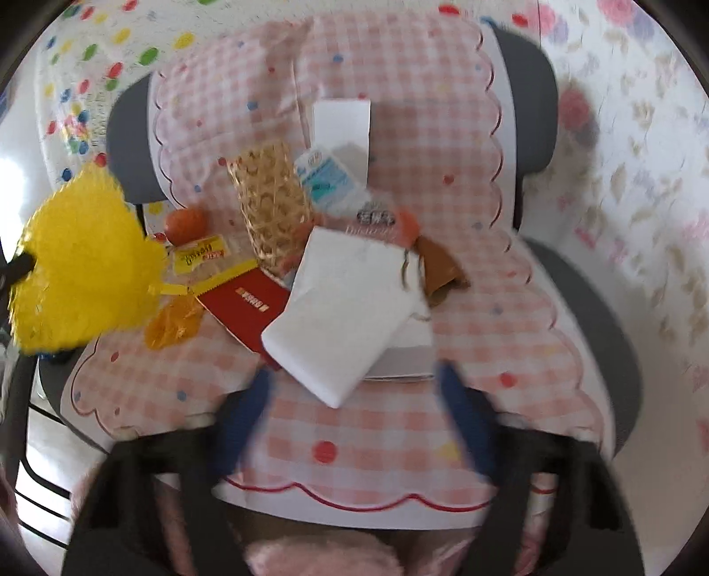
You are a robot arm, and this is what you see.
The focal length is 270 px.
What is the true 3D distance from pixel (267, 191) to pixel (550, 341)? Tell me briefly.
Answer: Straight line: 30.5 cm.
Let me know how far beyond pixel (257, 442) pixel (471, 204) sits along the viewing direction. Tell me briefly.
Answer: About 20.3 cm.
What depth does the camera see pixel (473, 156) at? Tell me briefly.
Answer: 32.2 cm, roughly.
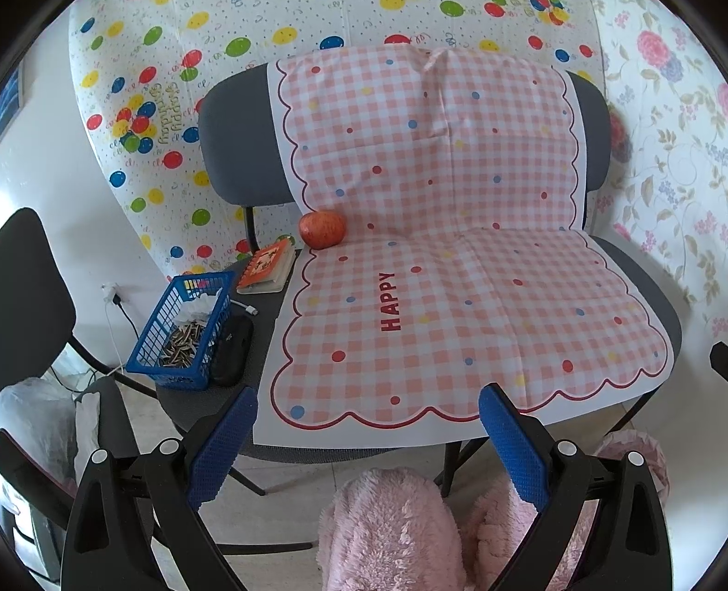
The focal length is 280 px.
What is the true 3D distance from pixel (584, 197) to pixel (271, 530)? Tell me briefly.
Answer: Straight line: 109.2 cm.
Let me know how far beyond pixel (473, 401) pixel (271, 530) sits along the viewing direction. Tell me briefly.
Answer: About 27.7 cm.
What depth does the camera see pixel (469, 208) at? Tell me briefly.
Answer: 49.5 cm, roughly.
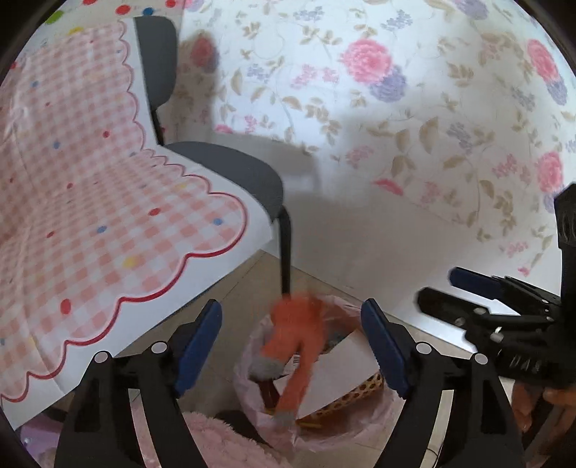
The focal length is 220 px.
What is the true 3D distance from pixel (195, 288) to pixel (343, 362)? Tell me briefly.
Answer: Straight line: 27.5 cm.
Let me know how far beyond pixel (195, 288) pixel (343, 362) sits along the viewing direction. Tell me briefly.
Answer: About 14.2 cm.
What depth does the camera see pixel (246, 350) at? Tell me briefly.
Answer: 30.3 cm, roughly.
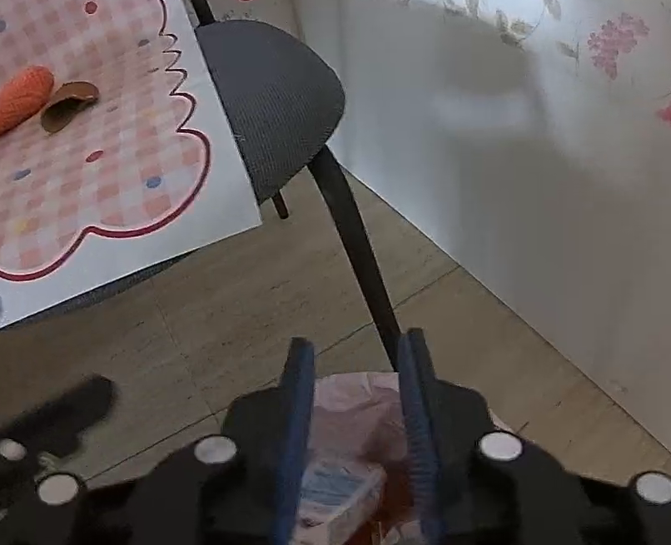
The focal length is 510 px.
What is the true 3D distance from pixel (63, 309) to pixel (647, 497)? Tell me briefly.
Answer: Straight line: 31.2 cm.
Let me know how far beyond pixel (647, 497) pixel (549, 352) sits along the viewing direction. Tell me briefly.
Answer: About 62.5 cm.
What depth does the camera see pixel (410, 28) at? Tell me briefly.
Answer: 59.9 cm, roughly.
